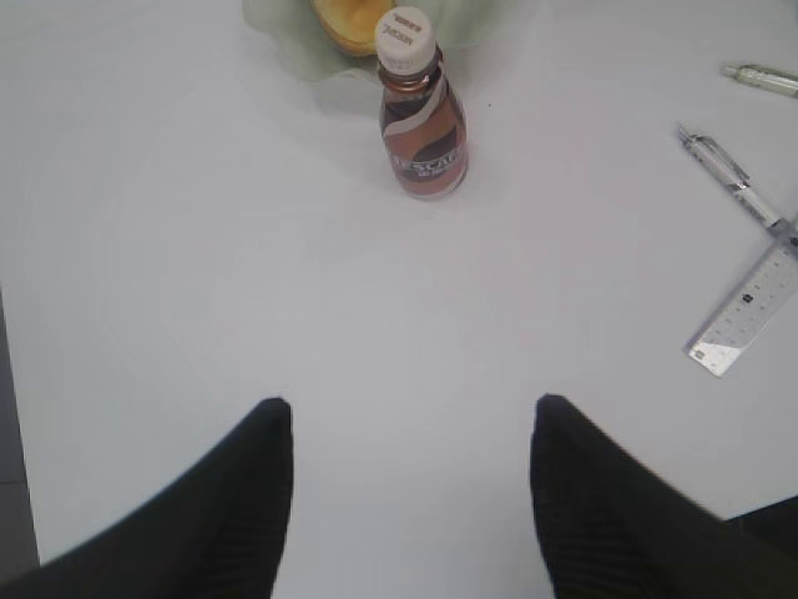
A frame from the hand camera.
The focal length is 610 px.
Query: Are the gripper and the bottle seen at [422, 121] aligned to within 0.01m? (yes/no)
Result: No
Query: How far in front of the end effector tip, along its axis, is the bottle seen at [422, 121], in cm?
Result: 28.1cm
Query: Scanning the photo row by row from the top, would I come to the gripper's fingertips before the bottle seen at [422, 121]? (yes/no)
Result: No
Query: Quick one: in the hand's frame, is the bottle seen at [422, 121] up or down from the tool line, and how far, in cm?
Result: Up: 2.8cm
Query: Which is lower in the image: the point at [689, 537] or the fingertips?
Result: The point at [689, 537]
